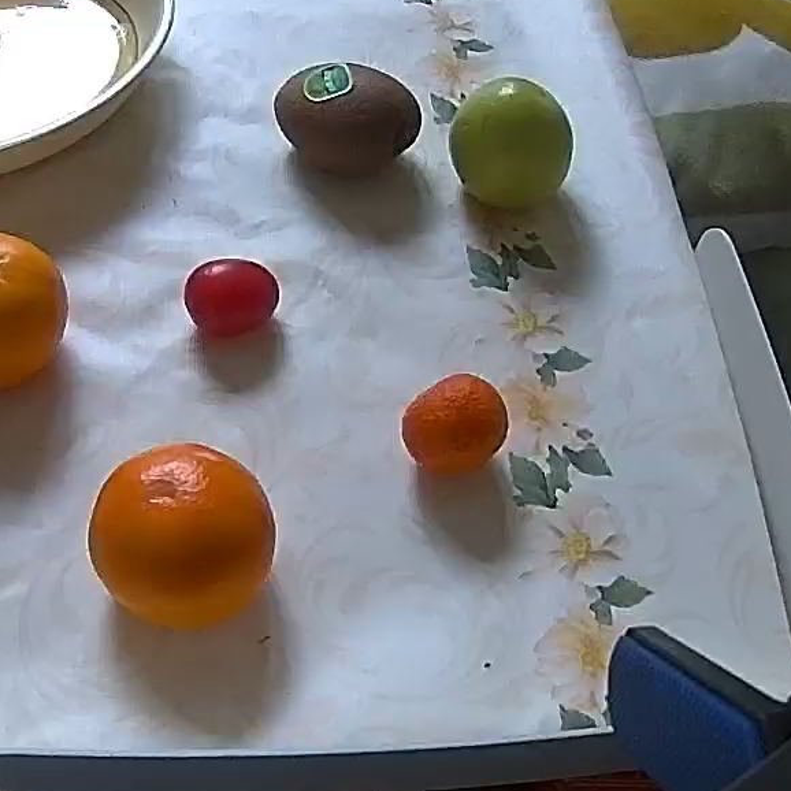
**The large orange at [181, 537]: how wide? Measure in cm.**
5.5 centimeters

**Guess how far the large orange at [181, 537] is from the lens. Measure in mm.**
290 millimeters

